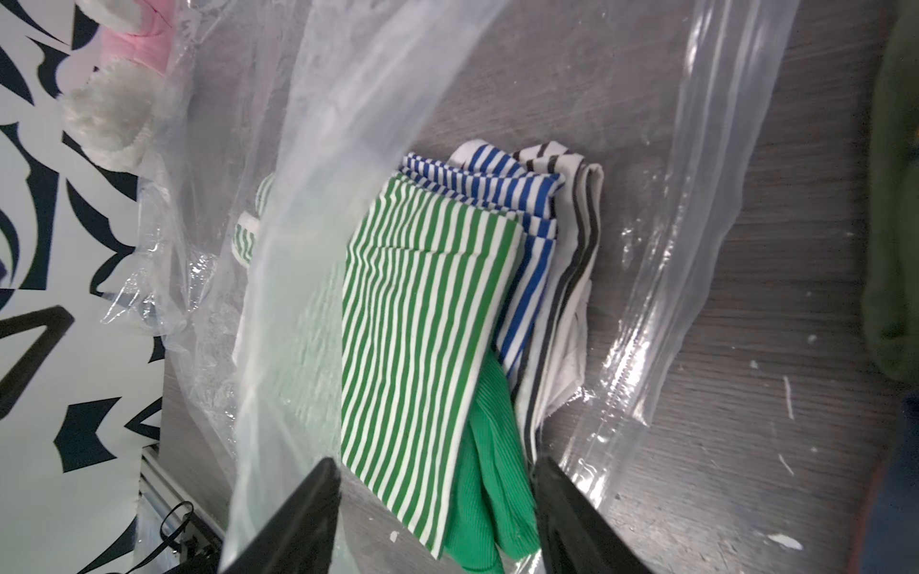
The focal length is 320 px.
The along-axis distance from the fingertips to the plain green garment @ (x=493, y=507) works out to 4 cm.
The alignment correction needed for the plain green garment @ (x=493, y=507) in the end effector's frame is 2 cm right and 8 cm down.
